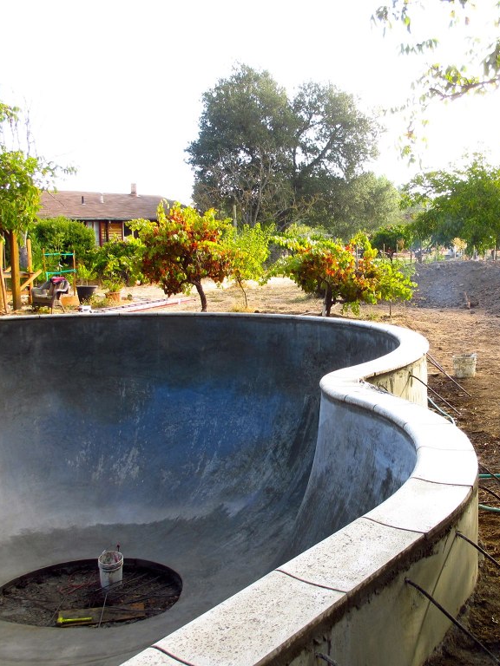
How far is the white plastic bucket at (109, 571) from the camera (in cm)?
487.5
